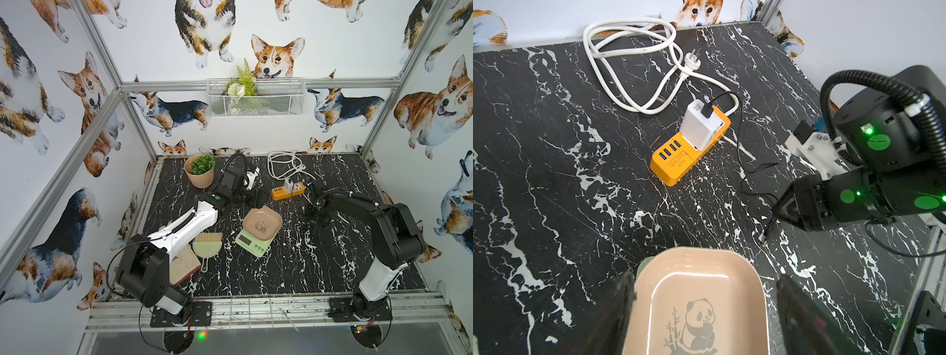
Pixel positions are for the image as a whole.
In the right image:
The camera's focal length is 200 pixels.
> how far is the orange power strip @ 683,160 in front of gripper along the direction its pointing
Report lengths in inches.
The orange power strip @ 683,160: 8.3 in.
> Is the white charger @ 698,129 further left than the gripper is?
yes
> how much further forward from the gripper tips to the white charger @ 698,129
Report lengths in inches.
It's 8.5 in.
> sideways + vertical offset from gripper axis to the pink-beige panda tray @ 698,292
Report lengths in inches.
0.4 in to the left and 5.1 in down in the gripper's own frame.
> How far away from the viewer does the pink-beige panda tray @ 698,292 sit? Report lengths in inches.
That's 9.0 in.
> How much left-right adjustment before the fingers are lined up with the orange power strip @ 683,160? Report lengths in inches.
Roughly 1.3 in to the left.
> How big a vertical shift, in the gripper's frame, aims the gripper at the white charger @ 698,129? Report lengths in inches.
0.5 in up.
